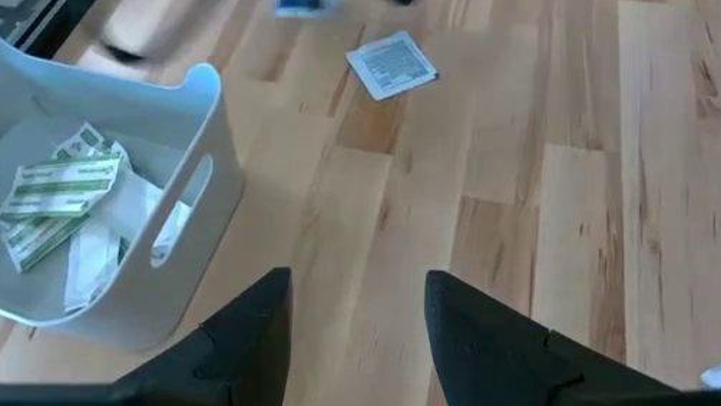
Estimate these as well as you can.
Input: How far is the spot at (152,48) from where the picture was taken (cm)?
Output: 35 centimetres
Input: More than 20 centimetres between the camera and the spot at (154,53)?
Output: Yes
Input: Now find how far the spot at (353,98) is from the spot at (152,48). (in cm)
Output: 16 centimetres
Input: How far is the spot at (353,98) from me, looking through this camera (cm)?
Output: 32 centimetres
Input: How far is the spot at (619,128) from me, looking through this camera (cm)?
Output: 30 centimetres
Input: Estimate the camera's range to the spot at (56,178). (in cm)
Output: 27 centimetres
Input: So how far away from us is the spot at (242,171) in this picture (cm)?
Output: 29 centimetres
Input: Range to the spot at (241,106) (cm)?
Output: 32 centimetres
